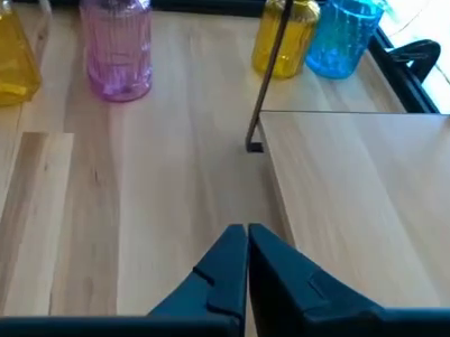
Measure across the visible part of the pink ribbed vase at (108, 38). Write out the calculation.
Physical size ≈ 5.8 cm
Edge pixels: (85, 39), (150, 37)
Size in pixels = √((150 - 85)² + (39 - 37)²) = 65 px
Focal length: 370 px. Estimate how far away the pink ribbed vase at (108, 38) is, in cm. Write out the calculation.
Depth = focal length × physical size / size in pixels = 370 × 5.8 / 65 = 33.0 cm
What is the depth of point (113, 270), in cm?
26.3
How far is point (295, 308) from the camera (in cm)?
6.1
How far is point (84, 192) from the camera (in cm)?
29.8
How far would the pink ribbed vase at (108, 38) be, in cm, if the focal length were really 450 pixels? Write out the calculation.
Depth = focal length × physical size / size in pixels = 450 × 5.8 / 65 = 40.2 cm
